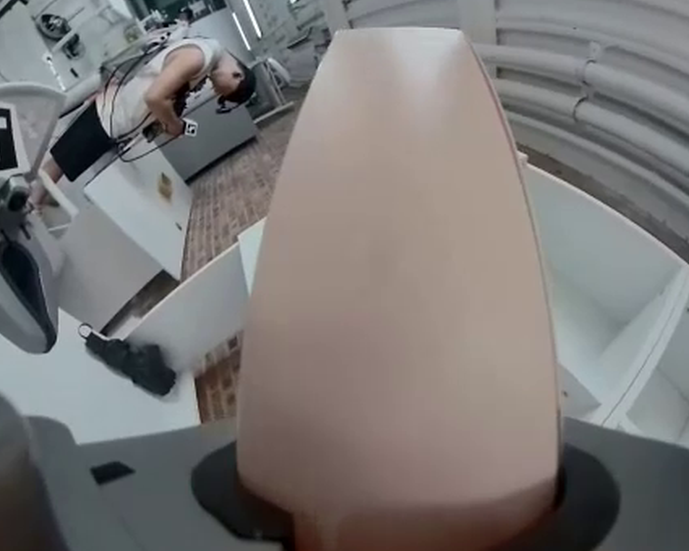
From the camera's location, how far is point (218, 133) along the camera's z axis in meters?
2.071

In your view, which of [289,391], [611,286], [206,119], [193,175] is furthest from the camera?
[193,175]

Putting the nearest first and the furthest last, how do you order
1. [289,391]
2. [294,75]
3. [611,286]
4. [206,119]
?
[289,391]
[611,286]
[206,119]
[294,75]

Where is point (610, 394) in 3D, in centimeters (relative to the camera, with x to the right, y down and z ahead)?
(29.9, 13.9, 16.1)

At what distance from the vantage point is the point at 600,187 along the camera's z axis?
0.652 meters

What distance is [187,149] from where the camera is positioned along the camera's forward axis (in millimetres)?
2033

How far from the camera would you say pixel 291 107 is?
2707 mm

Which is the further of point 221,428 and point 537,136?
point 537,136

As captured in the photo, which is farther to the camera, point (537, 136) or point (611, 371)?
point (537, 136)

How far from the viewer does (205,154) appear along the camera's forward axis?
2147 millimetres

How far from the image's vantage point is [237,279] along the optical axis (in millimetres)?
673

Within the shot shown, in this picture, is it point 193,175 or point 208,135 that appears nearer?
point 208,135

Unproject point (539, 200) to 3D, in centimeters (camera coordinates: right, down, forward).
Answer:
(43.0, -17.9, 43.4)

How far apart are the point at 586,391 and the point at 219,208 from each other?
1.890 meters

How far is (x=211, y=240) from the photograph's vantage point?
1.364 metres

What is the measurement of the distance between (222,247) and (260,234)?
32.62 inches

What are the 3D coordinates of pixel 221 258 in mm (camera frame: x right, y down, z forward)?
(-315, -44, 617)

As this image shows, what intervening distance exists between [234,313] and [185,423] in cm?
36.9

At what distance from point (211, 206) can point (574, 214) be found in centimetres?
194.8

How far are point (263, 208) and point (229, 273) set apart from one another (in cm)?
80.1

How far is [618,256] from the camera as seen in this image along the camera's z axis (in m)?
0.295

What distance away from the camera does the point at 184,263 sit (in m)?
1.337

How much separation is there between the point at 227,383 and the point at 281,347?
869mm
